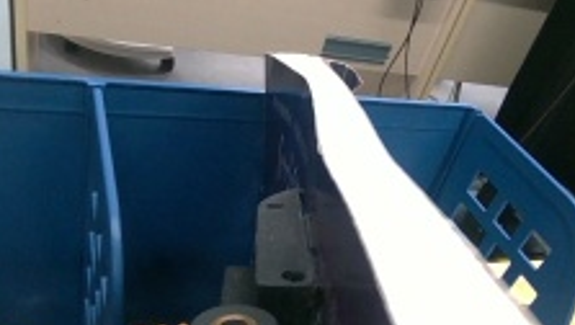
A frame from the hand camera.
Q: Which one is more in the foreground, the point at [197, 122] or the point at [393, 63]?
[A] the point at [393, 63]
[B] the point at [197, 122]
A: [B]
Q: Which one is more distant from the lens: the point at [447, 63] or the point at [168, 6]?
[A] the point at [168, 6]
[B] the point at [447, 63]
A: [B]
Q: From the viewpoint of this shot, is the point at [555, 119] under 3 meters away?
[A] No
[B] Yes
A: [B]
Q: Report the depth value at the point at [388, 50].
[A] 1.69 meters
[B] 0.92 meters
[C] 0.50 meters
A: [A]
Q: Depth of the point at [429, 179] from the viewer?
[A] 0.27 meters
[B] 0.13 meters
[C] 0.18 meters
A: [A]
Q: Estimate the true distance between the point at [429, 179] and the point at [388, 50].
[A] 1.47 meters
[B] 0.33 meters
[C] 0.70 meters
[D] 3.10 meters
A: [A]
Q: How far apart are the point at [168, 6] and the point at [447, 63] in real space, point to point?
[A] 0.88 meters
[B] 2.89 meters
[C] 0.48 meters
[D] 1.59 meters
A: [A]
